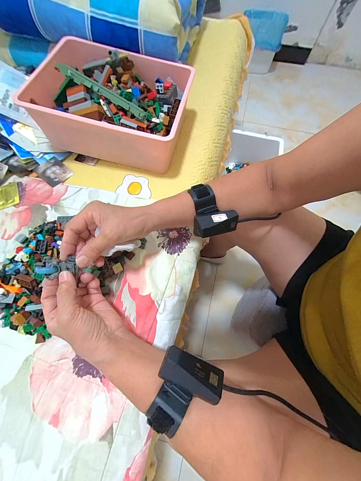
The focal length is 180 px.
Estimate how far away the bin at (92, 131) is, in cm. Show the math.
Endpoints: (20, 87), (181, 128)
Real span ~ 39.1 cm
Span in the image = sqrt((181 - 20)**2 + (128 - 87)**2) = 166 px
Depth = focal length * real span / span in the image = 180 * 39.1 / 166 = 42.4 cm
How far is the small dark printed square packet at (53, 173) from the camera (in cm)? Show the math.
Endpoints: (44, 163), (63, 182)
Real span ~ 6.4 cm
Span in the image = sqrt((63 - 44)**2 + (182 - 163)**2) = 27 px
Depth = focal length * real span / span in the image = 180 * 6.4 / 27 = 42.7 cm
